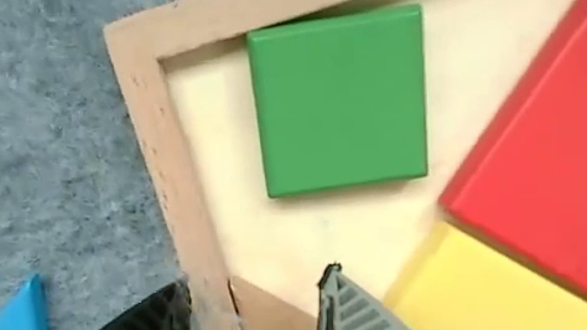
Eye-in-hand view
If someone who confuses left with right were asked to point at the object on the left here, which would they point at, the green square or the red triangle located at (555, 176)? Answer in JSON. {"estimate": "the red triangle"}
After applying np.flipud to the image, which would appear lower, the yellow triangle located at (505, 326) or the red triangle located at (555, 176)? Answer in JSON. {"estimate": "the red triangle"}
Is it untrue that the green square is not left of the yellow triangle located at (505, 326)? Answer in JSON. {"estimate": "yes"}
Counting pixel columns from the left edge, does the square wooden tray located at (144, 120) come before the middle column? Answer in JSON. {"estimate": "yes"}
